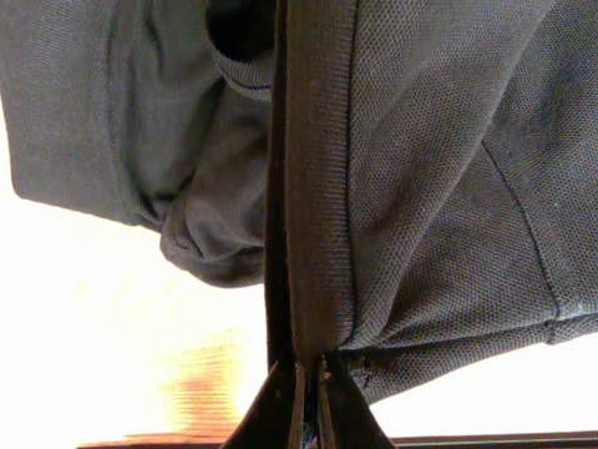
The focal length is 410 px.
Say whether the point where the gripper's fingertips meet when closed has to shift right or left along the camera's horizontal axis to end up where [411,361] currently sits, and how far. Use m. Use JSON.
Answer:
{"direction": "right", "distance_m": 0.035}

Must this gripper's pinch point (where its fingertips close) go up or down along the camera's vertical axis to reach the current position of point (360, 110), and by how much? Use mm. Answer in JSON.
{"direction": "up", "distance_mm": 66}

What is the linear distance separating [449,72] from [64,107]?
14.9 centimetres

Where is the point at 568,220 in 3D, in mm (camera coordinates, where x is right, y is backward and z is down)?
(98, -142, -2)

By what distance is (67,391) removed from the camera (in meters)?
0.333

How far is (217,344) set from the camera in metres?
0.289

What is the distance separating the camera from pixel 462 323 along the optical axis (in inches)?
5.19

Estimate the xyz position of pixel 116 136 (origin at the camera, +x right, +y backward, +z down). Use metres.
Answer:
(-0.075, -0.170, -0.036)

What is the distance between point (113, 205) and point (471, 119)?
0.521 ft

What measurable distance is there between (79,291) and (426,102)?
24.1 centimetres

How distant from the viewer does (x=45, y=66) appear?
0.160m

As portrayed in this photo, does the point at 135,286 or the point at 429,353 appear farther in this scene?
the point at 135,286

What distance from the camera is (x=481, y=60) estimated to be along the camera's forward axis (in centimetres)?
12.8

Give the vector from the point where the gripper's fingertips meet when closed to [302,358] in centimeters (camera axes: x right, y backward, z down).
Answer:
(-0.2, -0.1, -0.2)

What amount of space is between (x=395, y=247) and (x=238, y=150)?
77mm

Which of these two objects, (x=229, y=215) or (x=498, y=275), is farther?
(x=229, y=215)

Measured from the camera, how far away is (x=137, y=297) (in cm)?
26.4

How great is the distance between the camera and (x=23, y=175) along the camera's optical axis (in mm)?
190

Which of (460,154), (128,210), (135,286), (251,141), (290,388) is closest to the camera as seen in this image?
(290,388)

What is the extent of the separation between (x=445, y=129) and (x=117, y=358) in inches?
11.18

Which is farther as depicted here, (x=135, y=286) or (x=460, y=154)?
(x=135, y=286)

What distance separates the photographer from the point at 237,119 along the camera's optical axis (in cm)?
16.2

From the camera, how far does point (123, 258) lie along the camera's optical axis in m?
0.245

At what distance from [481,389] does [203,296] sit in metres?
0.223

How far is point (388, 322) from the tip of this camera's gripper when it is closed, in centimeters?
4.2

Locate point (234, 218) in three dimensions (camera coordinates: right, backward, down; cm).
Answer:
(-2.7, -17.3, -0.2)

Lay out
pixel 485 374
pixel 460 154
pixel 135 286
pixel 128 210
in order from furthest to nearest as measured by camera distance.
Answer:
pixel 485 374 > pixel 135 286 > pixel 128 210 > pixel 460 154
